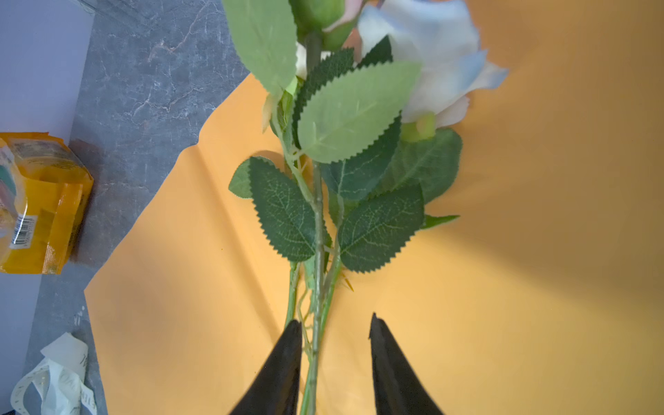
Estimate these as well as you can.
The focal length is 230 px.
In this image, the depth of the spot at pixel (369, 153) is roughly 95mm.
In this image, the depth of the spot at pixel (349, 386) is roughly 153mm.
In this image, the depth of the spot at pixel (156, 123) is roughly 275mm.
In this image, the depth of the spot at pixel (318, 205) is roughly 125mm.
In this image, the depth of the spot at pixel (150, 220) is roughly 264mm.
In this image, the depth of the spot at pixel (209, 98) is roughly 235mm.
